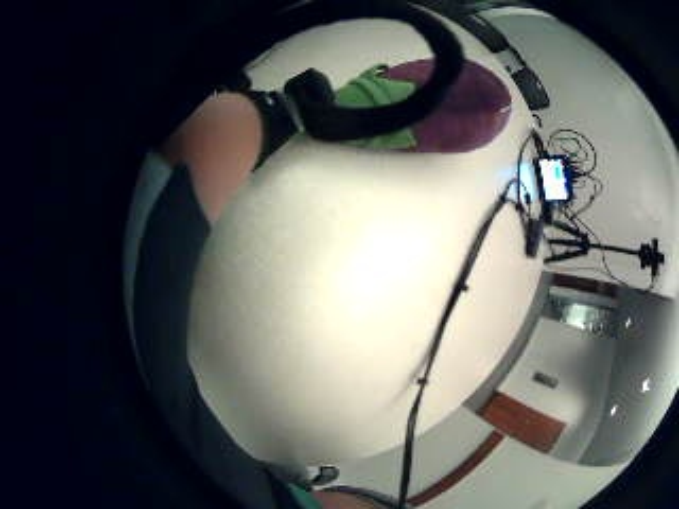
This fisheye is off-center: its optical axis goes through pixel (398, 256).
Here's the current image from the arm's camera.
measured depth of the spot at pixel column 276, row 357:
10.0 cm
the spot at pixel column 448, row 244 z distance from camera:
17.9 cm
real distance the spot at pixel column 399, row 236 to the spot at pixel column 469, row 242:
10.0 cm
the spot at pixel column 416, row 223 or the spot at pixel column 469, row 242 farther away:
the spot at pixel column 469, row 242
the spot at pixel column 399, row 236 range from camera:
14.7 cm
